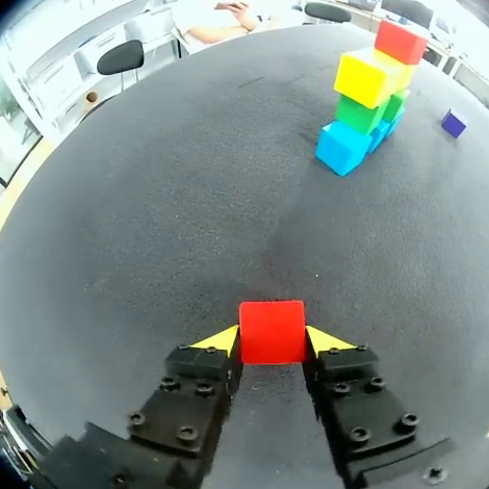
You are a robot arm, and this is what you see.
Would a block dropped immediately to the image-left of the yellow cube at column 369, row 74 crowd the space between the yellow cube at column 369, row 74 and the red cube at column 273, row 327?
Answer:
Yes.
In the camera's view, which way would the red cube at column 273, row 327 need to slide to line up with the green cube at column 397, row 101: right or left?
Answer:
Right.
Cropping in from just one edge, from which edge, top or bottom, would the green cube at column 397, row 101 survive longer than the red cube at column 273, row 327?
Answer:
Bottom.
